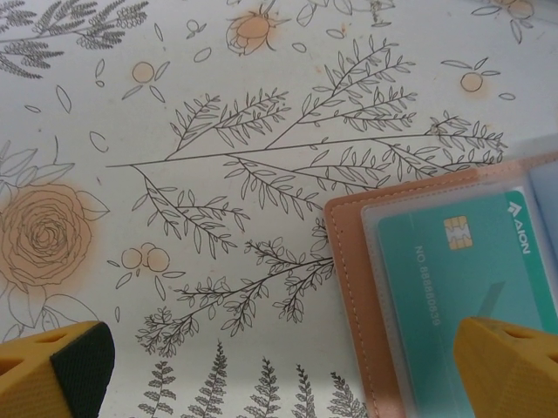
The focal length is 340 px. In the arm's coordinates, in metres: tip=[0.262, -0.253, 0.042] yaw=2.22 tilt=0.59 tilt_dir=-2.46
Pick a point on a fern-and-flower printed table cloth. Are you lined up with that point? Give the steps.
Fern-and-flower printed table cloth: at (180, 138)
Where the gripper would land: (284, 316)
Gap right in the picture ≈ -0.040 m
Gap up in the picture ≈ 0.069 m
Picture right, in the arm's axes = (cos(yaw), sin(yaw)) = (cos(2.22), sin(2.22)) = (-0.605, 0.797)
Picture up, in the arm's axes = (-sin(yaw), cos(yaw)) = (-0.797, -0.605)
Move = gap right · picture right + gap up · picture up = -0.040 · (-0.605, 0.797) + 0.069 · (-0.797, -0.605) = (-0.031, -0.074) m
Goal = tip + move = (0.262, -0.253) + (-0.031, -0.074) = (0.231, -0.327) m
Distance to move = √((-0.031)² + (-0.074)²) = 0.080 m
Lined up (within 0.02 m)? 0.080 ≥ 0.02, so no
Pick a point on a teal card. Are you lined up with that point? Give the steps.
Teal card: at (464, 259)
Where the gripper would land: (284, 316)
Gap right in the picture ≈ 0.064 m
Gap up in the picture ≈ 0.019 m
Picture right, in the arm's axes = (cos(yaw), sin(yaw)) = (cos(2.22), sin(2.22)) = (-0.605, 0.797)
Picture up, in the arm's axes = (-sin(yaw), cos(yaw)) = (-0.797, -0.605)
Move = gap right · picture right + gap up · picture up = 0.064 · (-0.605, 0.797) + 0.019 · (-0.797, -0.605) = (-0.054, 0.040) m
Goal = tip + move = (0.262, -0.253) + (-0.054, 0.040) = (0.208, -0.213) m
Distance to move = √((-0.054)² + 0.040²) = 0.067 m
Lined up (within 0.02 m)? 0.067 ≥ 0.02, so no
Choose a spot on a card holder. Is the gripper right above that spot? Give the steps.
Card holder: at (388, 396)
Where the gripper would land: (284, 316)
Gap right in the picture ≈ 0.037 m
Gap up in the picture ≈ -0.028 m
Picture right, in the arm's axes = (cos(yaw), sin(yaw)) = (cos(2.22), sin(2.22)) = (-0.605, 0.797)
Picture up, in the arm's axes = (-sin(yaw), cos(yaw)) = (-0.797, -0.605)
Move = gap right · picture right + gap up · picture up = 0.037 · (-0.605, 0.797) + (-0.028) · (-0.797, -0.605) = (0.000, 0.046) m
Goal = tip + move = (0.262, -0.253) + (0.000, 0.046) = (0.262, -0.207) m
Distance to move = √(0.000² + 0.046²) = 0.046 m
Lined up (within 0.02 m)? 0.046 ≥ 0.02, so no
